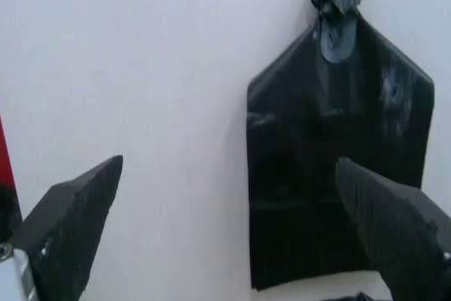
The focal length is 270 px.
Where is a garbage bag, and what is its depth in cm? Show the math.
Location: (342, 94)
Edges: (246, 127), (430, 122)
Size in the image = √((430 − 246)² + (127 − 122)²) = 184 px
Actual size ≈ 31.0 cm
Depth = focal length × actual size / size in the image = 270 × 31.0 / 184 = 45.5 cm
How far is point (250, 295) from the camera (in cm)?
57.5
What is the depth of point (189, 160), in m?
0.503
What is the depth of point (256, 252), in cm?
49.1
